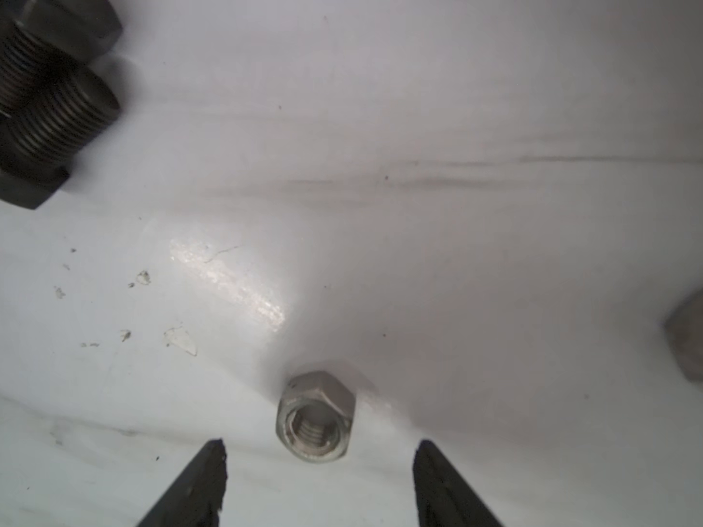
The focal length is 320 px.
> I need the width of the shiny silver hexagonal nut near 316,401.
Approximately 0.024 m.
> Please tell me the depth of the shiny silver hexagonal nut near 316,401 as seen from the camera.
I'd estimate 0.098 m.
